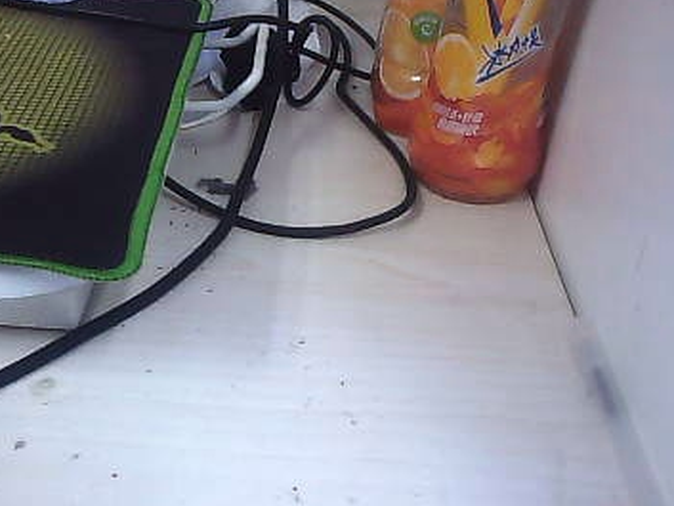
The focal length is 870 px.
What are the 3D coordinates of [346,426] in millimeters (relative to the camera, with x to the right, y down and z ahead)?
(4, 62, 307)

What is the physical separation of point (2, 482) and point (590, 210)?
26.1 cm

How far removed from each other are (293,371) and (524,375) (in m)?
0.09

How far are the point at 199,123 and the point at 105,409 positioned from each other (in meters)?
0.20

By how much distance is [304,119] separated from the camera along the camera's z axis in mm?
513

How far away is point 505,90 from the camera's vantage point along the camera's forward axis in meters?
0.43

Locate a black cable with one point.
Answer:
(27, 363)

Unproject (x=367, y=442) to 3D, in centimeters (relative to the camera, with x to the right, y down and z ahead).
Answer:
(1.1, 6.6, 30.2)

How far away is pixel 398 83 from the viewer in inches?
19.06

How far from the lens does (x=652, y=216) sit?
328 mm

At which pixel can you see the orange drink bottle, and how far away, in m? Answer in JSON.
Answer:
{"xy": [482, 31], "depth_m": 0.417}

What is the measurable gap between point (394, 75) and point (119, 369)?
246mm

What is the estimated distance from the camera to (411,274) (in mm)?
393

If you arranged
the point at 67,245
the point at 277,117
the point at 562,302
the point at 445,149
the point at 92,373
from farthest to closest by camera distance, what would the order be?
the point at 277,117
the point at 445,149
the point at 562,302
the point at 92,373
the point at 67,245

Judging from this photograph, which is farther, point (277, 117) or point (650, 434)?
point (277, 117)

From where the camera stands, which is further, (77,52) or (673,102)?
(77,52)

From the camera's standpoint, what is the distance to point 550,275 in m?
0.40

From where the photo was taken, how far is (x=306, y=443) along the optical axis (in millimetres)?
298

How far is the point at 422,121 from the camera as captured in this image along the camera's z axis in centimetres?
45.8
